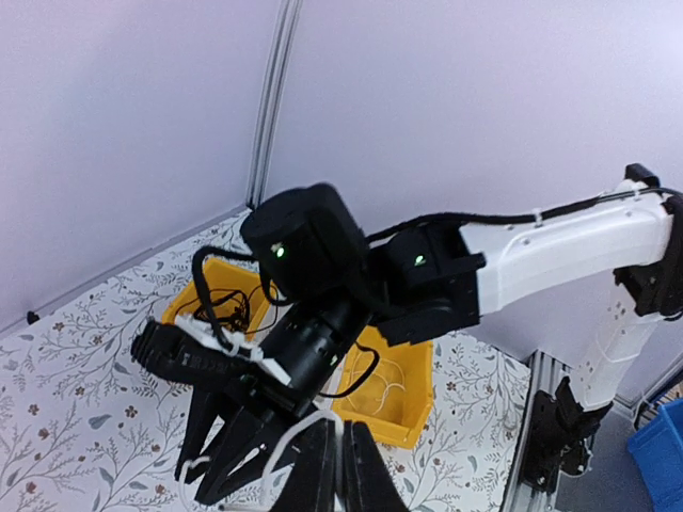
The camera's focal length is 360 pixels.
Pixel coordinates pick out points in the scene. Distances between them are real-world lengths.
### Quick check: how far is the spot at pixel x=590, y=240 from the spot at pixel x=550, y=408? A rough figure will do.
457 millimetres

### Which of these is closer to the viewer: the spot at pixel x=479, y=389 or the spot at pixel x=123, y=419?
The spot at pixel x=123, y=419

### Which one is deeper in the image, the spot at pixel x=359, y=168 or the spot at pixel x=241, y=299?
The spot at pixel x=359, y=168

### Measure how far the spot at pixel x=359, y=168 and the spot at pixel x=241, y=299 are from each other. A rough figure will do.
349 millimetres

### How far from the camera would you say the spot at pixel x=320, y=233 is? A rough figure will do.
226 millimetres

### Which is the far one, the spot at pixel x=590, y=240 or the spot at pixel x=550, y=408?
The spot at pixel x=550, y=408

### how far apart the spot at pixel x=123, y=419 and the spot at pixel x=479, y=389
A rough figure will do.
541 millimetres

